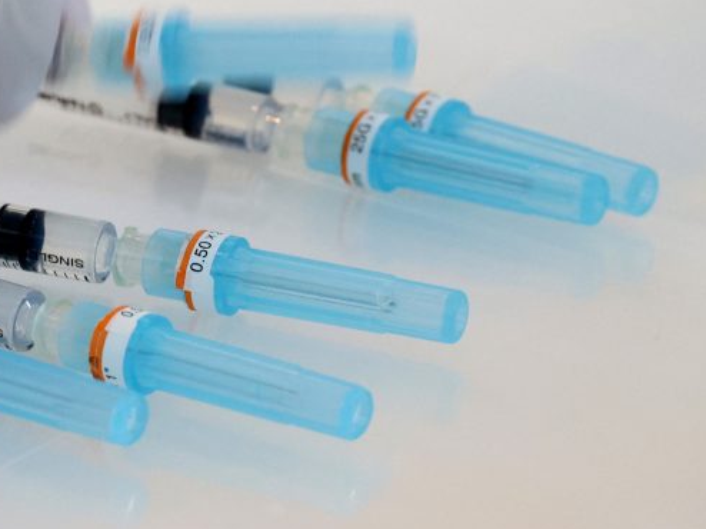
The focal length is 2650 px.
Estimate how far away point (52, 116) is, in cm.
35.7
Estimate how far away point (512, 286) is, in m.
0.318
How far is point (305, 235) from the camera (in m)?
0.330
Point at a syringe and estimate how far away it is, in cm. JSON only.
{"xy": [72, 56], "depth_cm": 34.8}
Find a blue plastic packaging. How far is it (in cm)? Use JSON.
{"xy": [296, 285], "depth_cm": 30.5}
